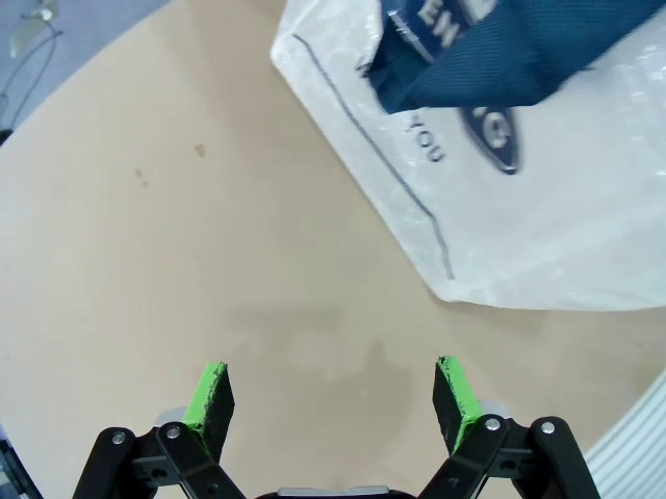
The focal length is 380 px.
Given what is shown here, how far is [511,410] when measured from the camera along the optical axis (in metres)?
0.25

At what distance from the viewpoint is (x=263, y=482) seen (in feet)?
0.84

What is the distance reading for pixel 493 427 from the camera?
0.09 m

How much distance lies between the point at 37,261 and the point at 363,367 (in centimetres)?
31.3

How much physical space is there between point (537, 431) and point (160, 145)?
31.7cm

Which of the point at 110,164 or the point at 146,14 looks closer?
the point at 110,164

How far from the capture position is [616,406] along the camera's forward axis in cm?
24.4

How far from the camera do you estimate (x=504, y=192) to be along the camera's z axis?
16.9cm

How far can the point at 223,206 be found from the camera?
0.28 metres

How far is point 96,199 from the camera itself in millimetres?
285

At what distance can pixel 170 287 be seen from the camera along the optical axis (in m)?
0.27

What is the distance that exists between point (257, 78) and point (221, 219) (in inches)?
4.86

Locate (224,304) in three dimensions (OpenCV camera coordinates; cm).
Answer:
(-8.0, 3.7, 27.0)

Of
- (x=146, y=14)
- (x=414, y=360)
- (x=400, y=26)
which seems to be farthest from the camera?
(x=146, y=14)

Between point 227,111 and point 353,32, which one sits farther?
point 227,111

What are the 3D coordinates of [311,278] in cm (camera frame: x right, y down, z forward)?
(-1.5, 1.7, 26.8)

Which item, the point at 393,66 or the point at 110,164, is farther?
the point at 110,164

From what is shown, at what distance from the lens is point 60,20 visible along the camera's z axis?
1.41 meters

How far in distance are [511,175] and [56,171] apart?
1.239 feet

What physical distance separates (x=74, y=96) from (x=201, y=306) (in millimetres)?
264

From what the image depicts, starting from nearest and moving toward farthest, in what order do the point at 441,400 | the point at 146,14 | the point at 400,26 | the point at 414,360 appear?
1. the point at 441,400
2. the point at 400,26
3. the point at 414,360
4. the point at 146,14

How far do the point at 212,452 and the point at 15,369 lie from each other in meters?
0.34

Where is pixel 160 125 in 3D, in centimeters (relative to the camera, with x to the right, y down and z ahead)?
(-14.7, -11.1, 28.9)
